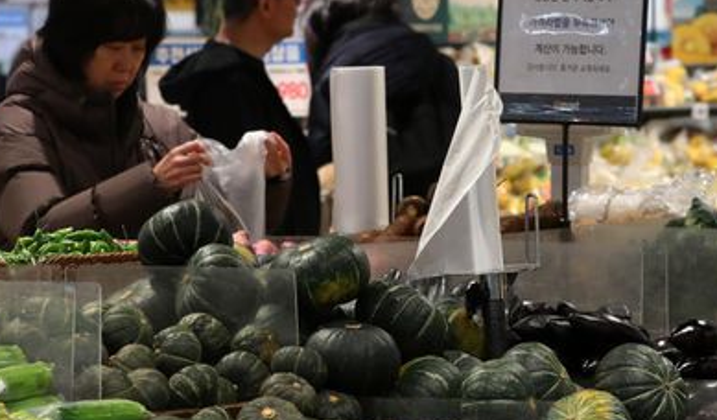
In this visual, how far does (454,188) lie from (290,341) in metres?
0.47

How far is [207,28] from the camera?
29.6 feet

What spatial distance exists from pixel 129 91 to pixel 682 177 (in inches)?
51.4

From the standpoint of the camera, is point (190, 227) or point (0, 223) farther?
point (0, 223)

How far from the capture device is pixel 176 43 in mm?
8434

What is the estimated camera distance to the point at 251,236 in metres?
4.51

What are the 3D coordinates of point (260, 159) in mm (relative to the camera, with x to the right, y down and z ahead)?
(-215, -111, 4553)

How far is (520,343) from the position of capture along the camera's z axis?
3.54 metres

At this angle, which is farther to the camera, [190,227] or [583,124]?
[583,124]

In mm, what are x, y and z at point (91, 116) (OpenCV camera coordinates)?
(-612, -213, 4739)

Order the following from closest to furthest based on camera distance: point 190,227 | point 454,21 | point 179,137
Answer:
point 190,227 → point 179,137 → point 454,21

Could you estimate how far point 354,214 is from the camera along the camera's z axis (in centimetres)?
438

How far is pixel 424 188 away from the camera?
6821 millimetres

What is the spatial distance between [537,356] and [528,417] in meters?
0.20

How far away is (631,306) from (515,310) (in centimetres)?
48

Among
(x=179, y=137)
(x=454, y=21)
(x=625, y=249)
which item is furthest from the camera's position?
(x=454, y=21)

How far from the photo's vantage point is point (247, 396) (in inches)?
123

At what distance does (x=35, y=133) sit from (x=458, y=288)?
130cm

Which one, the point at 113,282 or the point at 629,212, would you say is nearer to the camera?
the point at 113,282

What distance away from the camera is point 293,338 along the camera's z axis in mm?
3222

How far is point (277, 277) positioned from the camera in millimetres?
3223

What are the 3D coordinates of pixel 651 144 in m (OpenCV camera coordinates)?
(1.32, -0.29, 9.38)

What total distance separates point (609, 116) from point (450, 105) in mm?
2558
